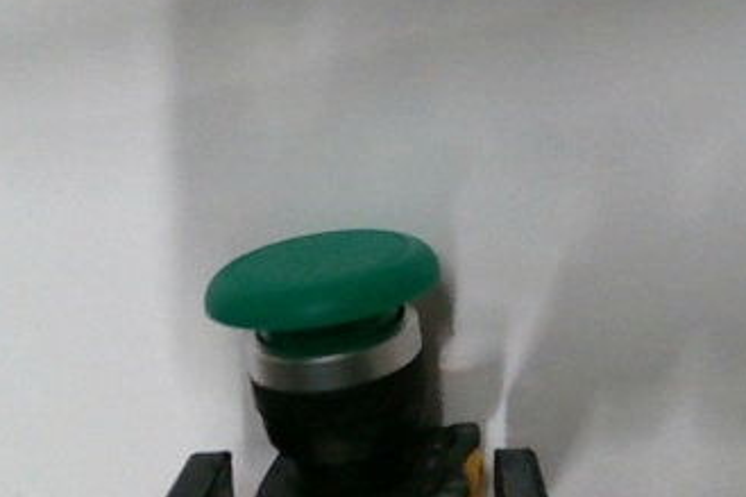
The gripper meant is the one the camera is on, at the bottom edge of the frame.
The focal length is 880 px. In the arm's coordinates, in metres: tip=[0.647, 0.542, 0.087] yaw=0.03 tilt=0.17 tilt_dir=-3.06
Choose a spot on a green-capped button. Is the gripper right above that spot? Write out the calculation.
Green-capped button: at (332, 350)
Where the gripper would land: (360, 495)
Offset right in the picture ≈ 0.000 m
Offset up in the picture ≈ 0.034 m
Picture right, in the arm's axes = (cos(yaw), sin(yaw)) = (cos(0.03), sin(0.03)) = (1.000, 0.030)
Picture up, in the arm's axes = (-sin(yaw), cos(yaw)) = (-0.030, 1.000)
Move = offset right × picture right + offset up × picture up = 0.000 × (1.000, 0.030) + 0.034 × (-0.030, 1.000) = (-0.001, 0.034) m
Target = tip + move = (0.647, 0.542) + (-0.001, 0.034) = (0.646, 0.576) m
Length of the move = √((-0.001)² + 0.034²) = 0.034 m
Lined up (within 0.02 m)? 0.034 ≥ 0.02, so no
